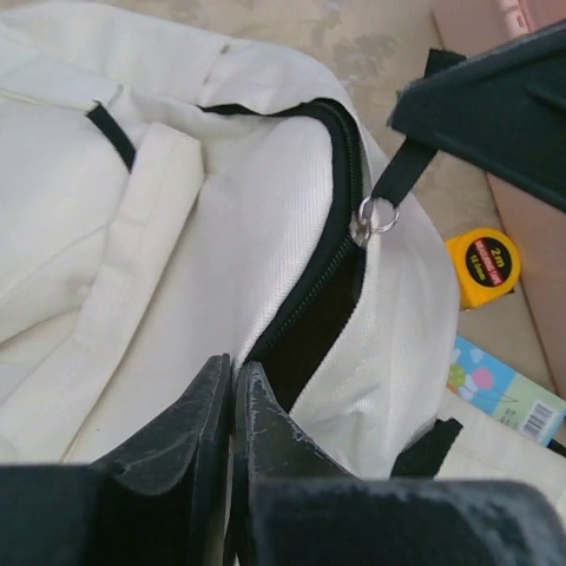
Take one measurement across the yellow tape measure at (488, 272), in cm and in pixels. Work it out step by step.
Physical span ≈ 5.6 cm
Opposite edges: (477, 229), (495, 298)
Apparent span = √((495 - 477)² + (298 - 229)²) = 71 px
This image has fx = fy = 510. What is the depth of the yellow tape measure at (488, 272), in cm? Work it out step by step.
Depth = focal length × physical span / apparent span = 510 × 5.6 / 71 = 40.2 cm
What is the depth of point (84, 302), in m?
0.32
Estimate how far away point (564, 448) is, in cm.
39.5
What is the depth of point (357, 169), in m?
0.19
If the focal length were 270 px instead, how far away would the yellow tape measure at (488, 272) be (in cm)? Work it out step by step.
Depth = focal length × physical span / apparent span = 270 × 5.6 / 71 = 21.3 cm
